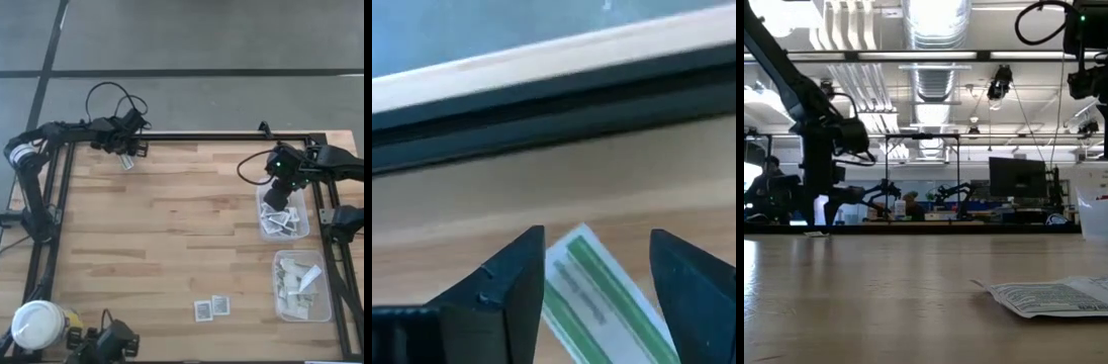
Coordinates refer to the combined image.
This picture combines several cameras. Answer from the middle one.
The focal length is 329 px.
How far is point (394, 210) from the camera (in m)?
0.135
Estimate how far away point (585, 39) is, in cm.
12.3
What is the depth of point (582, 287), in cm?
12.1
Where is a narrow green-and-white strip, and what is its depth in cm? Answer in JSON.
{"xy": [592, 297], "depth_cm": 12.0}
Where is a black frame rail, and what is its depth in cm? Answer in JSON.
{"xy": [568, 96], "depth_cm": 11.0}
